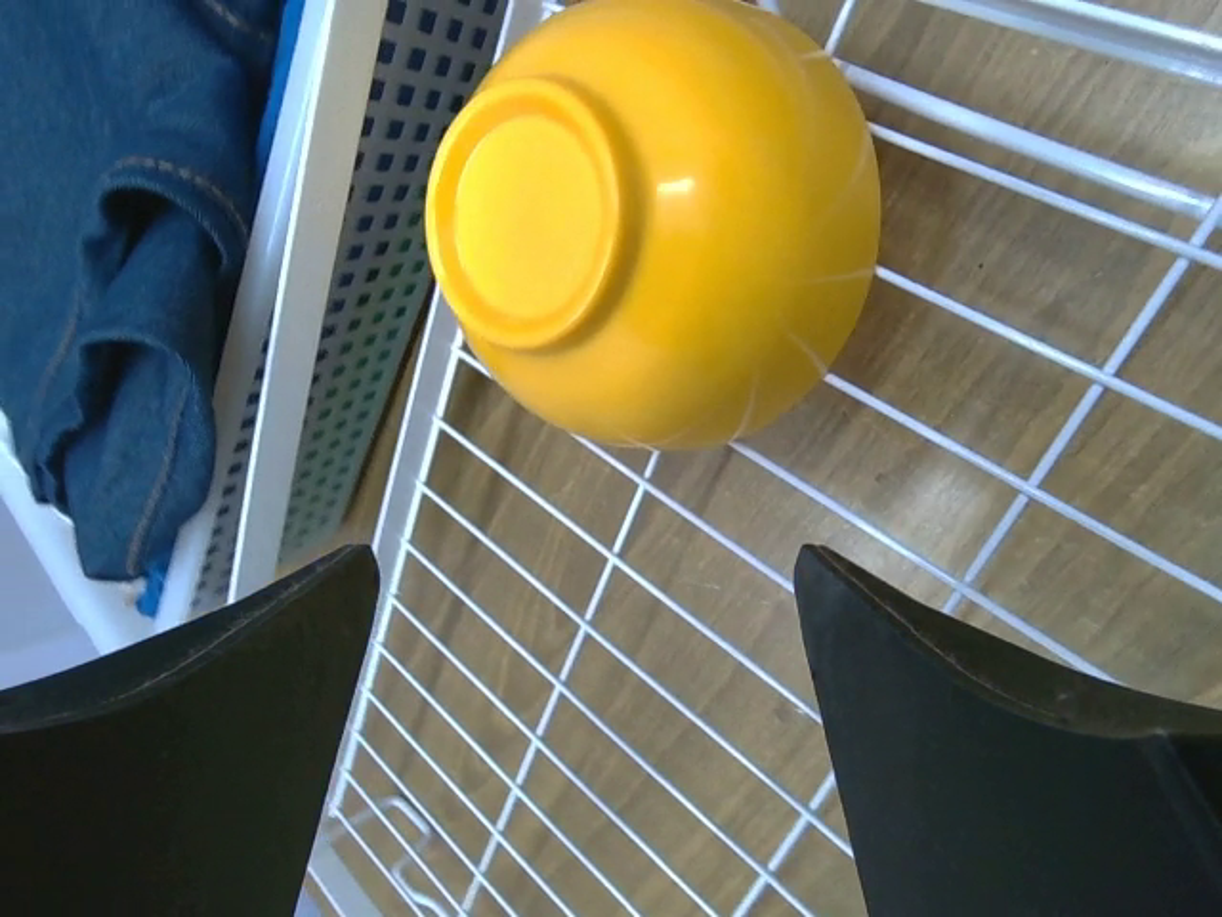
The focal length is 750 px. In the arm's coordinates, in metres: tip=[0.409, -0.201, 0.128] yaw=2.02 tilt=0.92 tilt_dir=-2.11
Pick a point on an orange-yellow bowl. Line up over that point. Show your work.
Orange-yellow bowl: at (659, 211)
Where the gripper would land: (792, 488)
Offset right in the picture ≈ 0.012 m (measured parallel to the ground, though from here the point appears left of the landing spot)
Offset up in the picture ≈ 0.067 m
Picture right, in the arm's axes = (cos(yaw), sin(yaw)) = (cos(2.02), sin(2.02)) = (-0.434, 0.901)
Picture up, in the arm's axes = (-sin(yaw), cos(yaw)) = (-0.901, -0.434)
Move = offset right · picture right + offset up · picture up = 0.012 · (-0.434, 0.901) + 0.067 · (-0.901, -0.434) = (-0.066, -0.018) m
New position = tip + move = (0.409, -0.201) + (-0.066, -0.018) = (0.343, -0.219) m
Distance to move = √((-0.066)² + (-0.018)²) = 0.068 m
Lined up before the move (within 0.02 m)? 0.068 ≥ 0.02, so no
